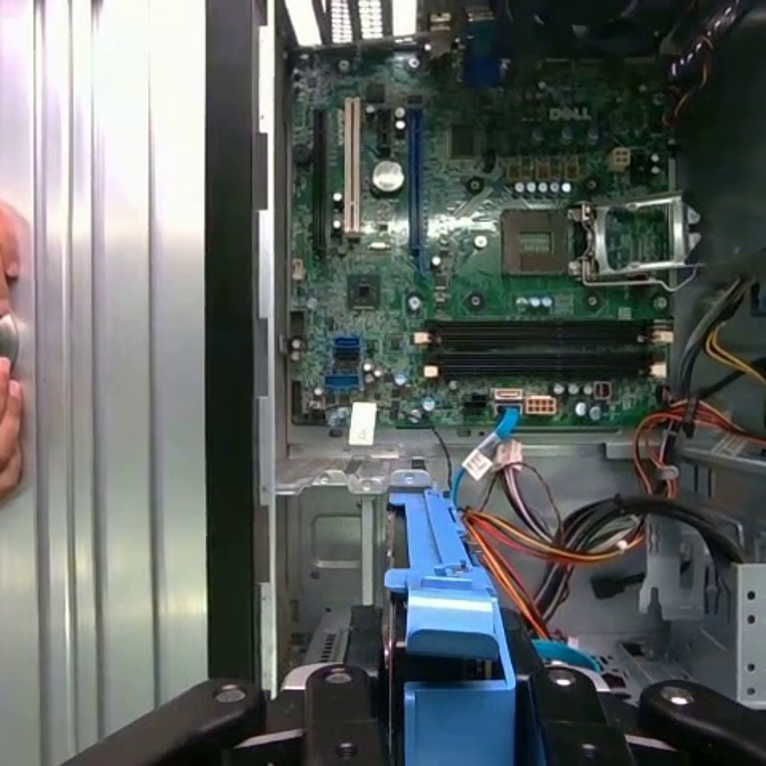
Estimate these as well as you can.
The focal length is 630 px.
**Question:** I'm curious how wide the motherboard is. Answer in cm.
**Answer:** 24.1

